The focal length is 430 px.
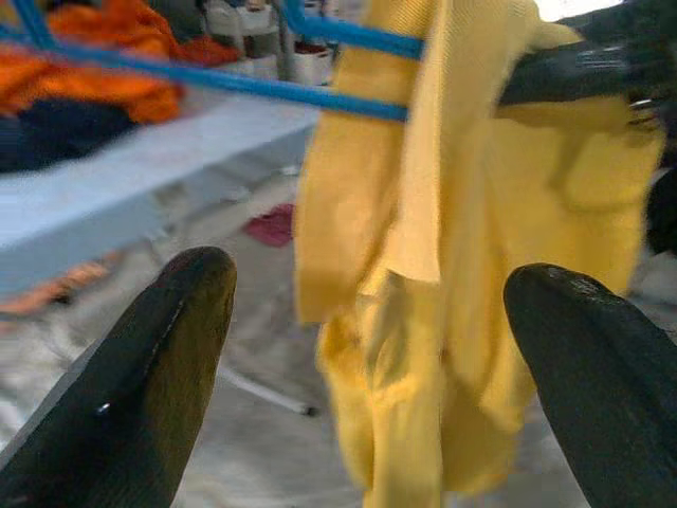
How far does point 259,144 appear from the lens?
1.544 feet

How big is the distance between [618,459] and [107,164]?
1.564 ft

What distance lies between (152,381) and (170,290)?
0.060 feet

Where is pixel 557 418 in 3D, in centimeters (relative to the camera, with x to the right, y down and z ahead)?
(4.0, 3.1, 8.1)

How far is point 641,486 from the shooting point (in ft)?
0.21

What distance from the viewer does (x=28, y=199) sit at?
368mm

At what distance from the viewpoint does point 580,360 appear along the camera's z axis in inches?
2.87

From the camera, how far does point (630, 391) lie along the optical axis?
2.41 inches

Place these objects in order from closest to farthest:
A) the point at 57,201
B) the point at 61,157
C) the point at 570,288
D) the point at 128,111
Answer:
the point at 570,288, the point at 57,201, the point at 61,157, the point at 128,111

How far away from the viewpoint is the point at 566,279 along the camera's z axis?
85 mm

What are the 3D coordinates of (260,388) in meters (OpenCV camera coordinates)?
(-0.191, 0.311, 0.984)

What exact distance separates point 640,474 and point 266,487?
0.95 meters

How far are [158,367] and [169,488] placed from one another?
0.02 m

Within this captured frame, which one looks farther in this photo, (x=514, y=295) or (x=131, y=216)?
(x=131, y=216)

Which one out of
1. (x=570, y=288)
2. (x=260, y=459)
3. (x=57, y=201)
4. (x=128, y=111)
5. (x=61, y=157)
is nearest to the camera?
(x=570, y=288)

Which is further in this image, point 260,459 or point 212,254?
point 260,459

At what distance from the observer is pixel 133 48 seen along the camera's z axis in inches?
22.02

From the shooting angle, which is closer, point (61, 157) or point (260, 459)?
point (61, 157)

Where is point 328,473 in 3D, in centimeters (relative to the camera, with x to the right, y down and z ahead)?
(-3.4, 46.3, 90.2)

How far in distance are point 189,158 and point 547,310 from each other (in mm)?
419

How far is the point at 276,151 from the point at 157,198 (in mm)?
155

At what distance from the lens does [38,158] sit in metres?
0.42

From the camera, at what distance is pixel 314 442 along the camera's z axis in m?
0.96
